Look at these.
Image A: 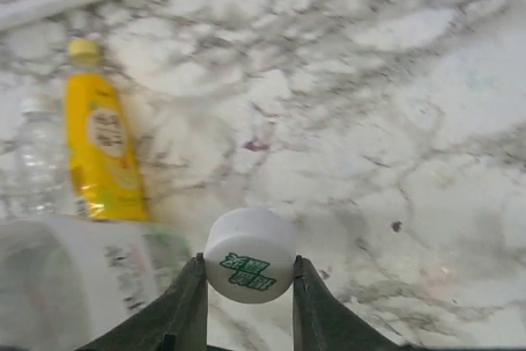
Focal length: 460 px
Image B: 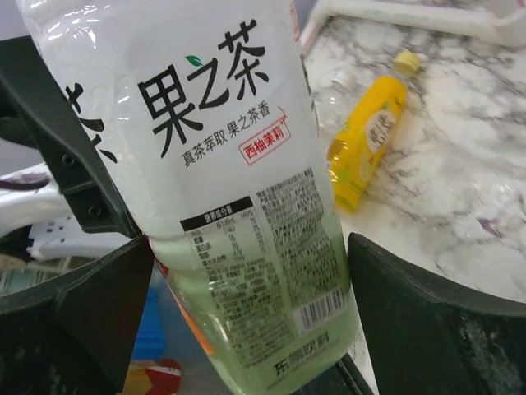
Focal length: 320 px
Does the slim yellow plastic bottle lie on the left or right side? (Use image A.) left
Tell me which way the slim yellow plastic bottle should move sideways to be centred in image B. left
